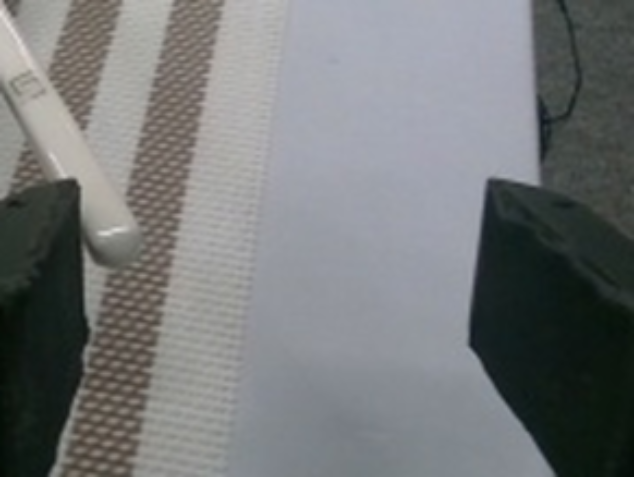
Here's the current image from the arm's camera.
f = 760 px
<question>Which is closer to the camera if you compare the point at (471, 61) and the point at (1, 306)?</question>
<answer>the point at (1, 306)</answer>
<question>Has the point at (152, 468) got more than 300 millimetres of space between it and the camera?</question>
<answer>no</answer>
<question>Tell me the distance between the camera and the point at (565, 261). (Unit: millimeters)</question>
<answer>about 83 millimetres</answer>
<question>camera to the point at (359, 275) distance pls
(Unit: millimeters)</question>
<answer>about 145 millimetres</answer>
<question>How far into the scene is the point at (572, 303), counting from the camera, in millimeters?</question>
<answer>about 82 millimetres</answer>
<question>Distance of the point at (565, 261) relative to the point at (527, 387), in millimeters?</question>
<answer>about 17 millimetres</answer>
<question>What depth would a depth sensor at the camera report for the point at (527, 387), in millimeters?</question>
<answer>about 91 millimetres</answer>
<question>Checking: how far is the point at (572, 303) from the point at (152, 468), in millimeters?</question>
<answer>about 74 millimetres</answer>
